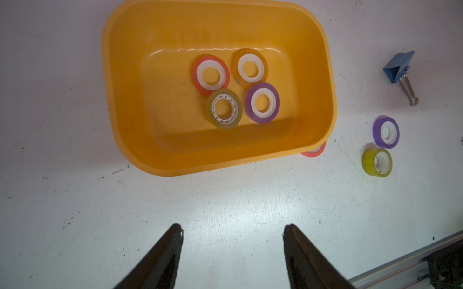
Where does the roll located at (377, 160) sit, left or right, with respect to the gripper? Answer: I'd say right.
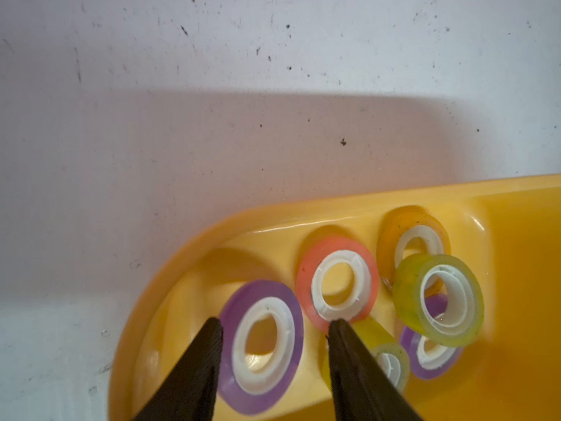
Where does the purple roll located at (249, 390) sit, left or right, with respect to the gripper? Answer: I'd say left.
